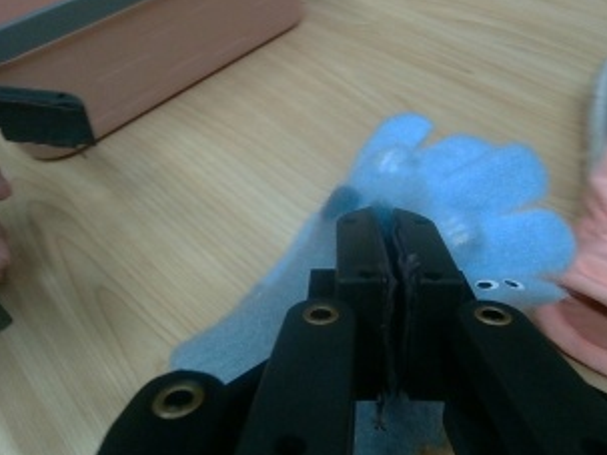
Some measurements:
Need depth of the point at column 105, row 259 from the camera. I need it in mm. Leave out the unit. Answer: 249
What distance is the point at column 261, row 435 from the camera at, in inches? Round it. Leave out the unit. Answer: 2
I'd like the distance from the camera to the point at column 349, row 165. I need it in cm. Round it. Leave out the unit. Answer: 27
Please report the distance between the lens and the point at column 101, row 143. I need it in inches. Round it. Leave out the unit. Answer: 12
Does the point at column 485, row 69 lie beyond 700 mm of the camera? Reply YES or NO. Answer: NO
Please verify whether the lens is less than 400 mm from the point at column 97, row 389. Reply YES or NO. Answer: YES
